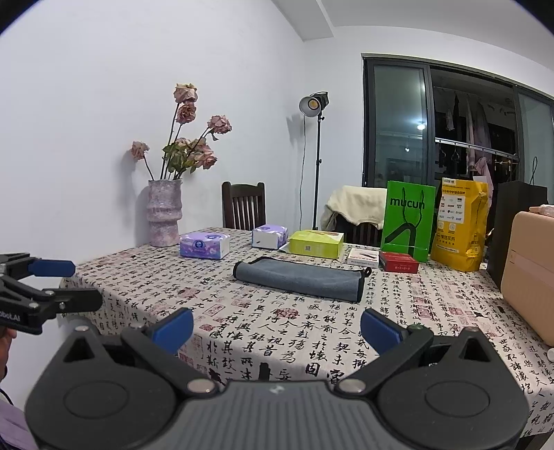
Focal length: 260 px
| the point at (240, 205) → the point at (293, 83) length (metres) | 1.377 |
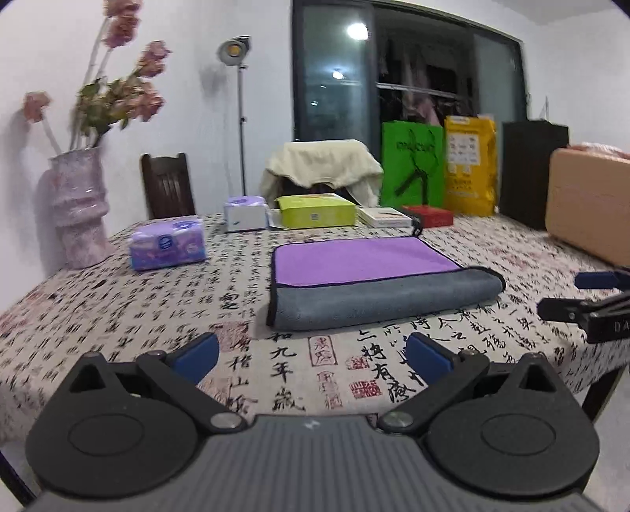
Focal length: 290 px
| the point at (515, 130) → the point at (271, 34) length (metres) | 1.964 |
